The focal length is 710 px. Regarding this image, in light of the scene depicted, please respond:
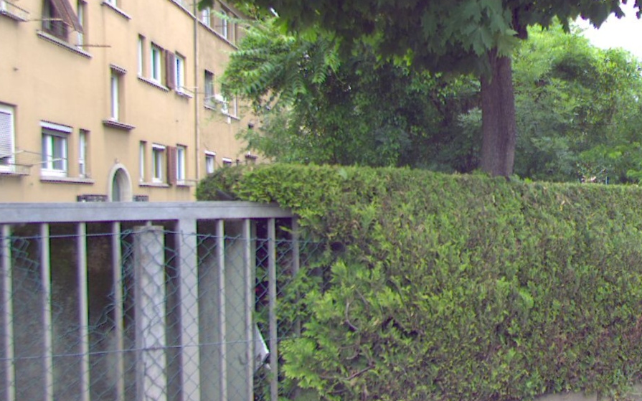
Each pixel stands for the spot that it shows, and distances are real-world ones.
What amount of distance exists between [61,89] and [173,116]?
7349 millimetres

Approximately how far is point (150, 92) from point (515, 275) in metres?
19.6

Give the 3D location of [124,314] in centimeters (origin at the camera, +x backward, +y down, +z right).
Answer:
(-331, 48, -84)

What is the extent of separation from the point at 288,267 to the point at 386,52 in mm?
1923

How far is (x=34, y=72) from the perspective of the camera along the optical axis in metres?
16.2

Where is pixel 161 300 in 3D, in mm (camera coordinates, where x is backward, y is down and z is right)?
(-3524, 453, -729)

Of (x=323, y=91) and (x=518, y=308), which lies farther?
(x=323, y=91)

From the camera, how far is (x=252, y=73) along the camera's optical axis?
38.8 ft

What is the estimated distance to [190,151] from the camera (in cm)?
2634

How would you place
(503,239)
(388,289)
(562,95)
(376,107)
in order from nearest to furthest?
(388,289)
(503,239)
(562,95)
(376,107)

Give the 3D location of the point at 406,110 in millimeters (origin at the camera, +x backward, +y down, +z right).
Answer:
(-13162, -1604, 1586)

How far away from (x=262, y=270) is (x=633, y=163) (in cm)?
1028

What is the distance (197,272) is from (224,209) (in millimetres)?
316

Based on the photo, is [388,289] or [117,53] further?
[117,53]

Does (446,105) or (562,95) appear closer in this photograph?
(562,95)

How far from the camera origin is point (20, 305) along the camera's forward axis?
3.24 metres

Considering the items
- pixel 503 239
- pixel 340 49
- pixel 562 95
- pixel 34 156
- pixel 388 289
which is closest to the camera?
pixel 388 289

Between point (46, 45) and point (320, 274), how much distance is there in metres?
14.5

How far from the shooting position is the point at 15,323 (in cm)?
312

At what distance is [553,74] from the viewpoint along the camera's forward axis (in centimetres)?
1200

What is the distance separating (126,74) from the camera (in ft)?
68.0

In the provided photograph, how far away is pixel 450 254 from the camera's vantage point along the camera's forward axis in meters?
3.98

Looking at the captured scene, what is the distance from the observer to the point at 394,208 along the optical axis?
3867mm
